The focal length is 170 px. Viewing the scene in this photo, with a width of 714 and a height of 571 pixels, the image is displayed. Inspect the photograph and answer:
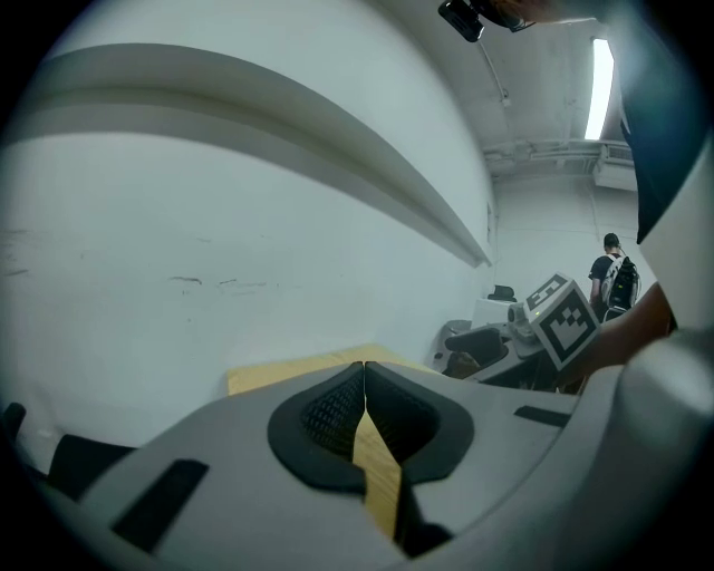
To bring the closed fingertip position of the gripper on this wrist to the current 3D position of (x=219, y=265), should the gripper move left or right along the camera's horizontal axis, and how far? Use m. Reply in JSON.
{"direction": "left", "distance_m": 0.352}

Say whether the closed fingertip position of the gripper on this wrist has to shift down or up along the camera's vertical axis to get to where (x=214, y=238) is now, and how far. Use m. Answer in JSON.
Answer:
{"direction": "up", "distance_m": 0.164}

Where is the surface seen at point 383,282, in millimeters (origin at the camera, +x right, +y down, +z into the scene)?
(108, -5, 750)

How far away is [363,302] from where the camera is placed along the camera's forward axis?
68.4cm

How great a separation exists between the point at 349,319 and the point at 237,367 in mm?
416

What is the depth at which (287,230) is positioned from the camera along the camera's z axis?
1.470 feet

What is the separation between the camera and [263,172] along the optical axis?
1.222 feet

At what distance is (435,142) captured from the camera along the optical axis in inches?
26.34

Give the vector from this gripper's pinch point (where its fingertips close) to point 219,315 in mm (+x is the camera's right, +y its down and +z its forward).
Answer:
(-366, 27, 245)

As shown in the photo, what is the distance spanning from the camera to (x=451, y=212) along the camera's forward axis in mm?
870

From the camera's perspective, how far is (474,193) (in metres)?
1.236

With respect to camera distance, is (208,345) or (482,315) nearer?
(208,345)

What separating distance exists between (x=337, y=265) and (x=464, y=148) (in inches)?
59.75

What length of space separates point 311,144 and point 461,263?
1575mm

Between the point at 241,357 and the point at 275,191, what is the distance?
1.565 ft

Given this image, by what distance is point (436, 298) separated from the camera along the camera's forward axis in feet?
3.857

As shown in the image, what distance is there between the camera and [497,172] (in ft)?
6.621

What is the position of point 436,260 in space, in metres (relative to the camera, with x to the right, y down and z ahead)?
(0.536, -0.163, 1.097)

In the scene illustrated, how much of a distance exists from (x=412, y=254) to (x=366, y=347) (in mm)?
534

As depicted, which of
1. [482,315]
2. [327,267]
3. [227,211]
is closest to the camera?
[227,211]

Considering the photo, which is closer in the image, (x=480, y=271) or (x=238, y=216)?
(x=238, y=216)

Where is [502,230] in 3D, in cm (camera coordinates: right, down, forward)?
(238.3, -89.4, 223.3)

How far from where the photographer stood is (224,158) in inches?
11.73

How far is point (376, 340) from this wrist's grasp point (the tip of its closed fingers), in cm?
70.4

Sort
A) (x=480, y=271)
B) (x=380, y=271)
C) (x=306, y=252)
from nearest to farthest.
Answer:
(x=306, y=252), (x=380, y=271), (x=480, y=271)

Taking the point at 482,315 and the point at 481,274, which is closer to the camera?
the point at 482,315

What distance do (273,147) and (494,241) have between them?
306.5 centimetres
